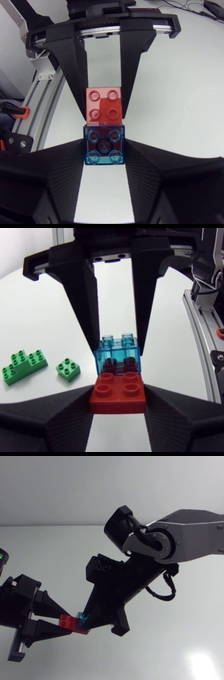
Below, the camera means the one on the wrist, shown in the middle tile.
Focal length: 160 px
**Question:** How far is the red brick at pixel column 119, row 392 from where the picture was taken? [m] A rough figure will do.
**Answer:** 0.09 metres

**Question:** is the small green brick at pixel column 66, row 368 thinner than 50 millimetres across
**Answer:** Yes

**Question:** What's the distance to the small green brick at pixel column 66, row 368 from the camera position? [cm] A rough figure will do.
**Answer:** 27 centimetres

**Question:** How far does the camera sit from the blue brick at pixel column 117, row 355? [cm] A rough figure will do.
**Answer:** 12 centimetres

